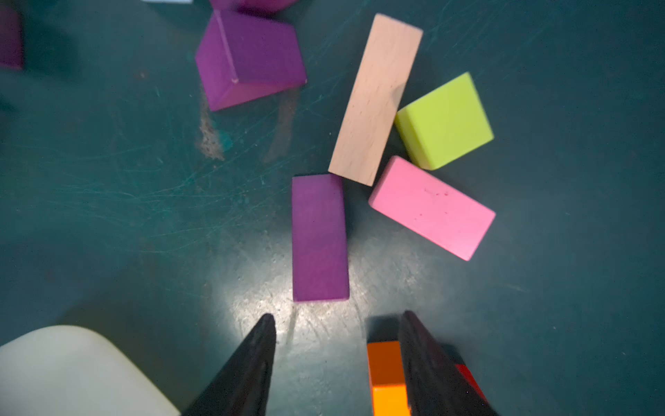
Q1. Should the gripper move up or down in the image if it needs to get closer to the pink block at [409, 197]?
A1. up

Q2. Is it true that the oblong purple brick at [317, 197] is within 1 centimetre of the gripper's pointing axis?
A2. no

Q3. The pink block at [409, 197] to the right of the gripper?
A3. yes

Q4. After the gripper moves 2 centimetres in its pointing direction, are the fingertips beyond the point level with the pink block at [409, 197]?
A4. no

